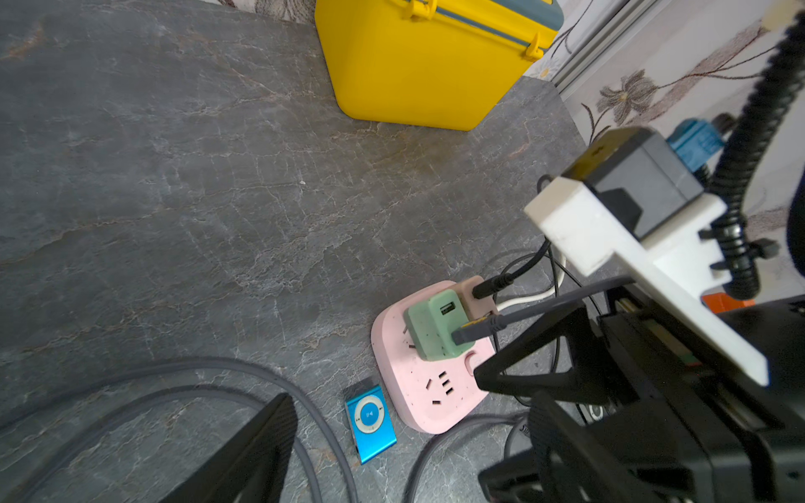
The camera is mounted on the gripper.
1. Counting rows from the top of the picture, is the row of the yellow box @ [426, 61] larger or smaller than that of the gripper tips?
Smaller.
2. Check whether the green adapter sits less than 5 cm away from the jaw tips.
Nope.
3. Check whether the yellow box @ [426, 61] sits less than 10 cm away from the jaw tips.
Nope.
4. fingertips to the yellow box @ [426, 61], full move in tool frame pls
Right 1.6 cm / up 11.5 cm / forward 24.8 cm.
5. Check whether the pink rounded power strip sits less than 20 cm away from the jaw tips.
Yep.
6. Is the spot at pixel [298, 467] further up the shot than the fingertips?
Nope.
